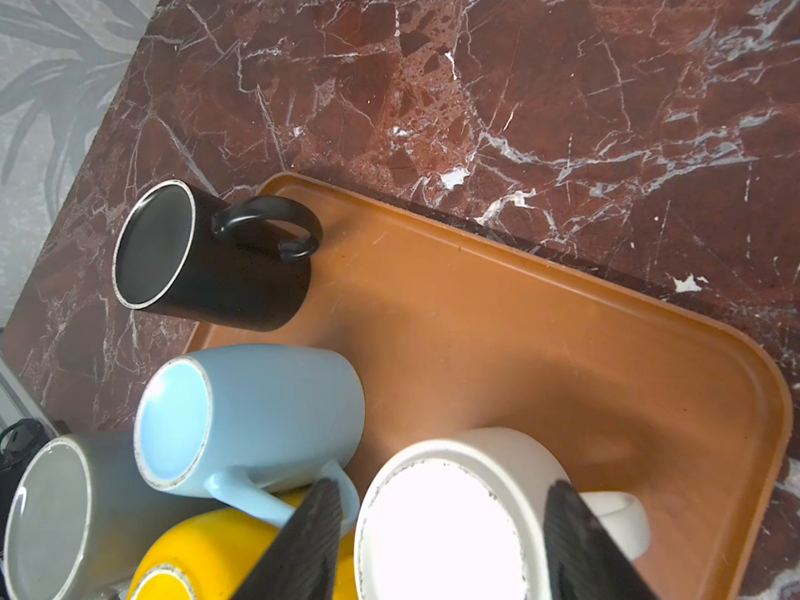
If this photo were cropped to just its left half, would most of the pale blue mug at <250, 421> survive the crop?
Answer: Yes.
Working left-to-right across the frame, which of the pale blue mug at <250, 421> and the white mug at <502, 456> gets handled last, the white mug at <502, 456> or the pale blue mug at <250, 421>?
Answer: The white mug.
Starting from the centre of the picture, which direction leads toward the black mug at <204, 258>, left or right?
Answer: Left.
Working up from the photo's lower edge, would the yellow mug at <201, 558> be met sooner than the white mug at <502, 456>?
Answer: Yes.
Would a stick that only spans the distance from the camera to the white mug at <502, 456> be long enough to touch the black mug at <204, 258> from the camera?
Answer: No.
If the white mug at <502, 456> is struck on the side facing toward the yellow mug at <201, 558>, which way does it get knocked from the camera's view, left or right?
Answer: Right.
